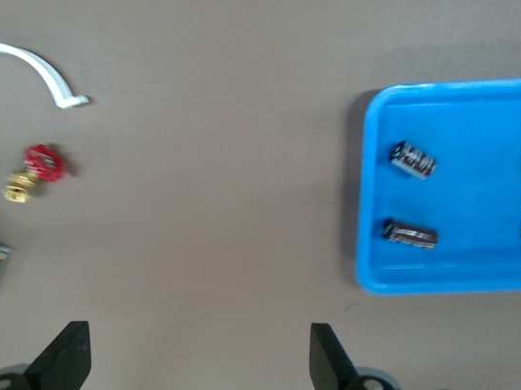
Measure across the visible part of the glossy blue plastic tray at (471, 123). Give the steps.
Real span: about 26.1 cm
Edges: (442, 84), (442, 292)
Apparent span = 292 - 84 = 208 px
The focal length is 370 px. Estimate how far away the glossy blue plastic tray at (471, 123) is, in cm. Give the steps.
Distance from the camera = focal length * real span / apparent span = 370 * 26.1 / 208 = 46.4 cm
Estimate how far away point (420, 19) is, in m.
0.422
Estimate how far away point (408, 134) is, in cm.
45.5
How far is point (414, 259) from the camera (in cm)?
50.1
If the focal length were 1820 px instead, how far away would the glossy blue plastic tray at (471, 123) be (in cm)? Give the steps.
Distance from the camera = focal length * real span / apparent span = 1820 * 26.1 / 208 = 228.4 cm
